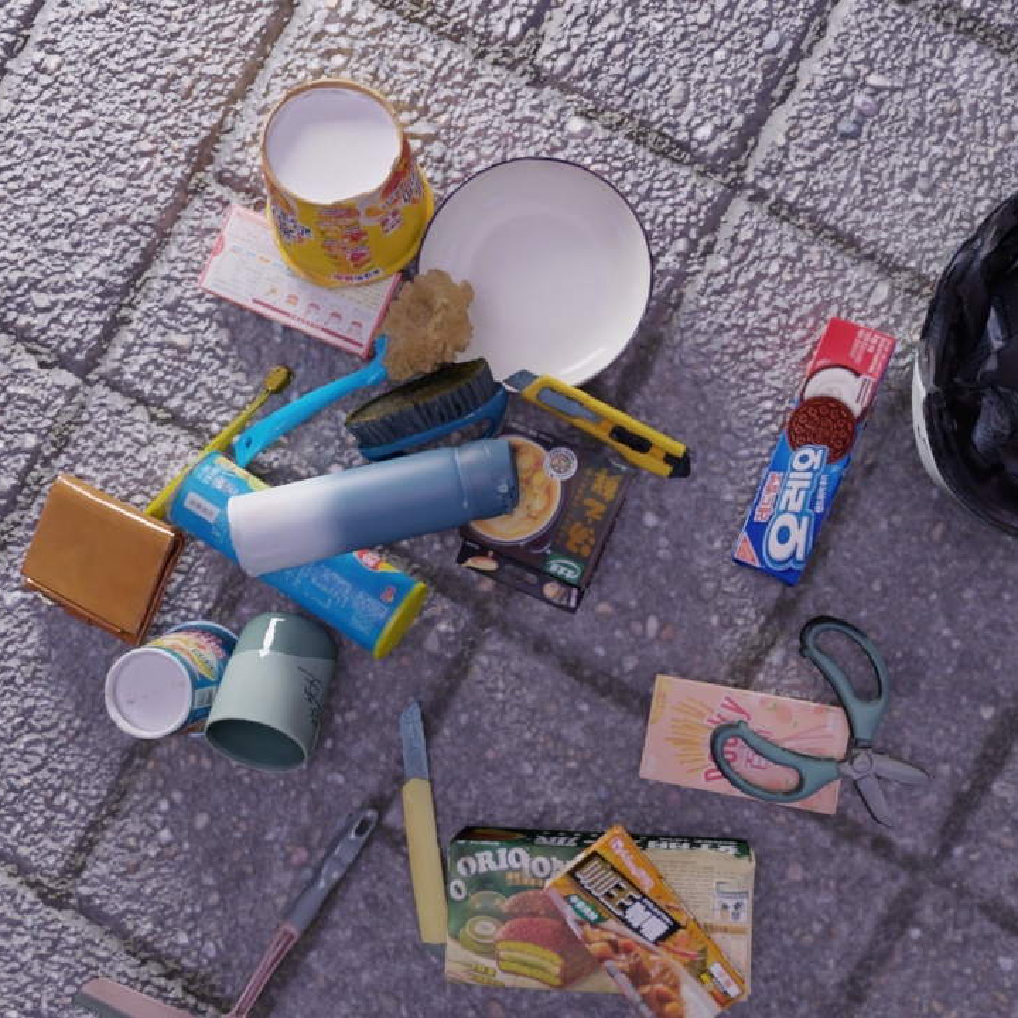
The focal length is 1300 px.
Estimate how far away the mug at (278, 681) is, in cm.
103.8
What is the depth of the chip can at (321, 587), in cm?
105.2
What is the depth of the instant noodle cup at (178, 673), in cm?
104.2
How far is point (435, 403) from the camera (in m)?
1.008
